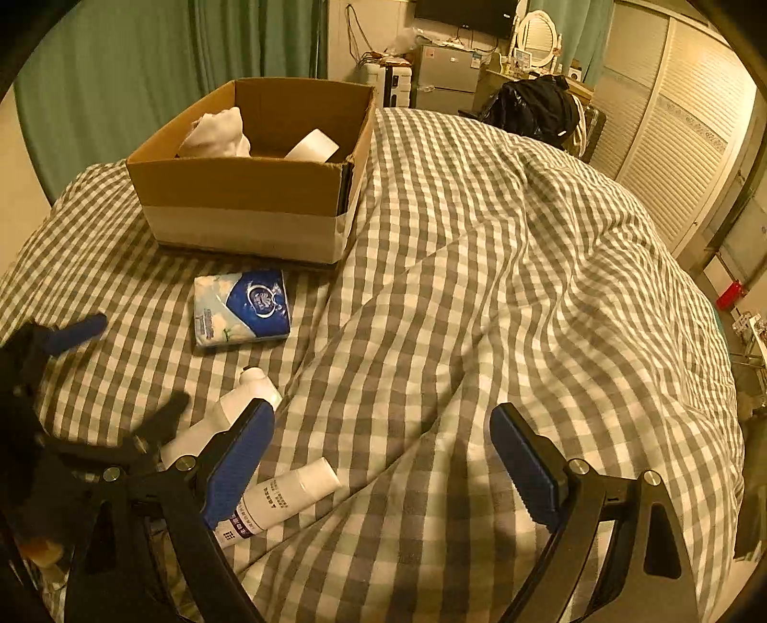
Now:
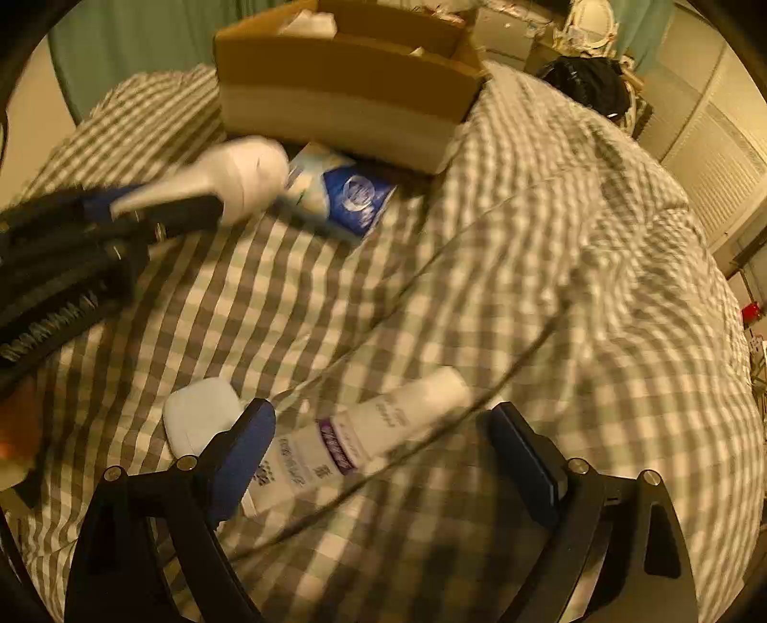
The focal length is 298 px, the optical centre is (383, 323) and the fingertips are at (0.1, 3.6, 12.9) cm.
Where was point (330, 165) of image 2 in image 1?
[231, 283]
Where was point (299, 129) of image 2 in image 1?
[213, 240]
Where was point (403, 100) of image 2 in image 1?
[284, 206]
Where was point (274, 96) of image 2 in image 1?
[184, 215]
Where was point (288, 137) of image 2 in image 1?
[205, 249]
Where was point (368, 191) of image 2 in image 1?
[272, 294]
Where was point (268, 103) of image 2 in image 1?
[181, 221]
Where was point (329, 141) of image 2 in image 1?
[238, 250]
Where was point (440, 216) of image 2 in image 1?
[336, 307]
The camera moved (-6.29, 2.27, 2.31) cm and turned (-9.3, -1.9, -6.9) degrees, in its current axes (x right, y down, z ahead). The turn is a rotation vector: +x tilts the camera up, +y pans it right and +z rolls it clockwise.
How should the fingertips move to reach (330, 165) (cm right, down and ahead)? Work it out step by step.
Match in image 1: (231, 283)
Lens distortion: too large to triangulate
Depth by eye ≈ 17.5 cm
Right of the camera ≈ -3.5 cm
Down from the camera ≈ -10.4 cm
Offset = (right, down, depth) - fingertips = (-3.5, -10.4, 17.5) - (0.1, 3.6, 12.9) = (-3.6, -14.0, 4.6) cm
Between the fingers? no
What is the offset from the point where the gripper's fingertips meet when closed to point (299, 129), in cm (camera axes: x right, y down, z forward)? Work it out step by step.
Match in image 1: (213, 240)
Lens distortion: too large to triangulate
Depth by eye ≈ 17.7 cm
Right of the camera ≈ -6.2 cm
Down from the camera ≈ -14.2 cm
Offset = (right, down, depth) - fingertips = (-6.2, -14.2, 17.7) - (0.1, 3.6, 12.9) = (-6.3, -17.8, 4.8) cm
Between the fingers? no
